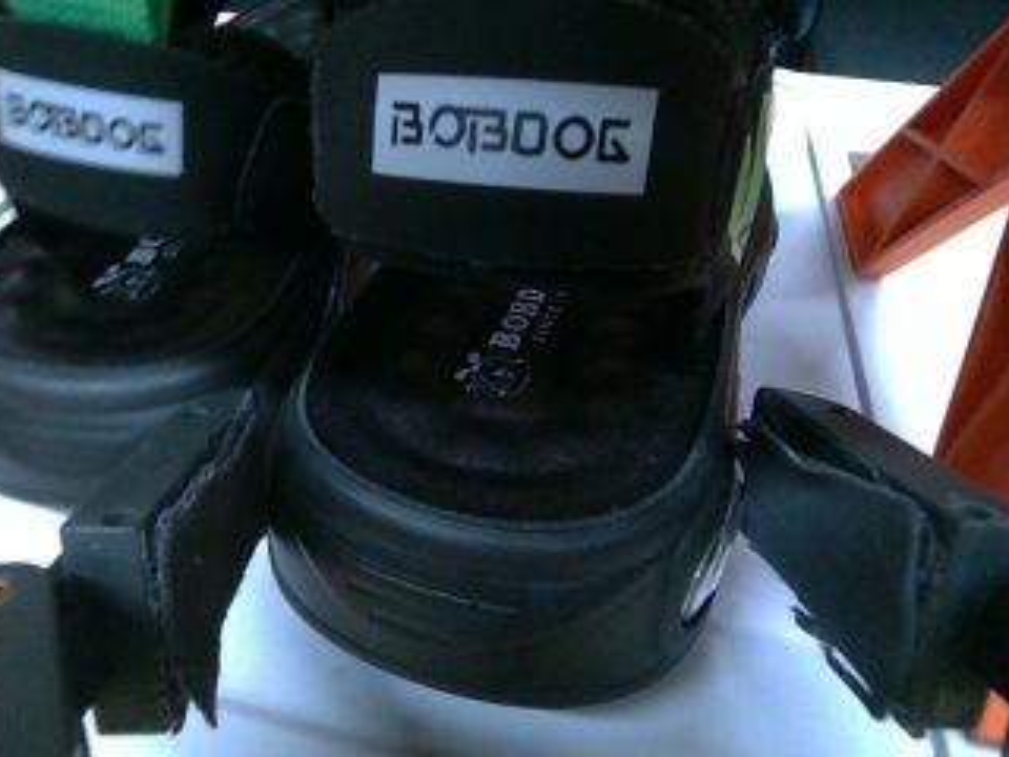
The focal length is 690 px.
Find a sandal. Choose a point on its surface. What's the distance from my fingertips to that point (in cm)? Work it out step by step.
Where the fingertips would meet: at (497, 418), depth ≈ 11.2 cm
Sandal: at (502, 471), depth ≈ 9.3 cm
Forward = object depth − fingertip depth = 9.3 − 11.2 = -1.9 cm
Right of the fingertips ≈ -0.1 cm
Down from the fingertips ≈ 0.6 cm
Straight-line distance = √(forward² + right² + down²) = √((-1.9)² + (-0.1)² + 0.6²) = 2.0 cm
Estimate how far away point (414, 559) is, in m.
0.088
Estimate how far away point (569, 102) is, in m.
0.078
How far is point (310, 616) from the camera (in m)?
0.105
